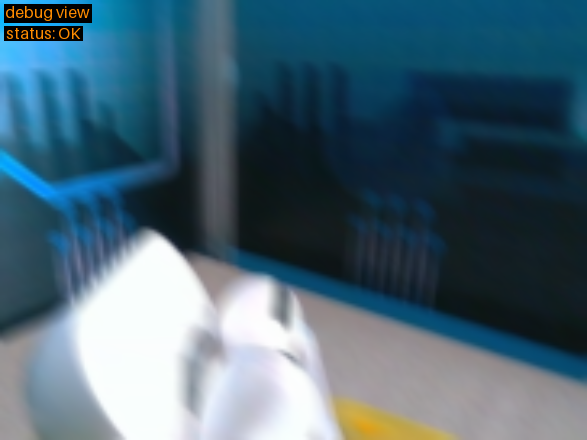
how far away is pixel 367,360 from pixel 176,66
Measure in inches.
19.4 inches
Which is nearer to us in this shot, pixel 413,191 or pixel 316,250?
pixel 413,191
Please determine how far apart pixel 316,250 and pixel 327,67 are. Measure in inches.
10.4 inches
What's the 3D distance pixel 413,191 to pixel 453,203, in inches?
2.1 inches
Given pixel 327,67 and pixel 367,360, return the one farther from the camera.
pixel 327,67
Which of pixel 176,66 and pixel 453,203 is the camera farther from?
pixel 176,66
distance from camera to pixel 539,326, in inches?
25.0 inches
